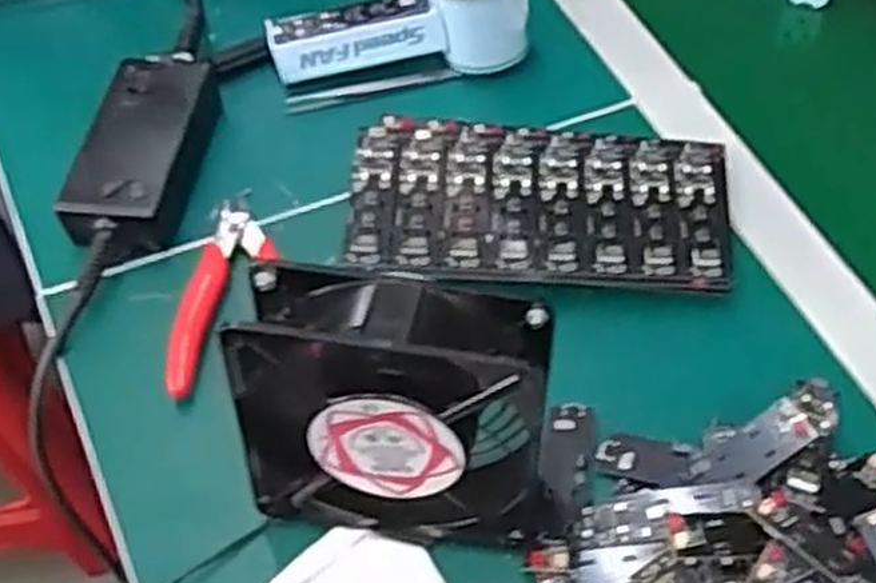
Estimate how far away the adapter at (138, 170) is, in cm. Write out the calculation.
Edge pixels: (188, 54), (112, 258)
True size ≈ 11.6 cm
Size in pixels = √((188 - 112)² + (258 - 54)²) = 218 px
Focal length ≈ 1010 px
Distance from the camera = focal length × true size / size in pixels = 1010 × 11.6 / 218 = 53.7 cm
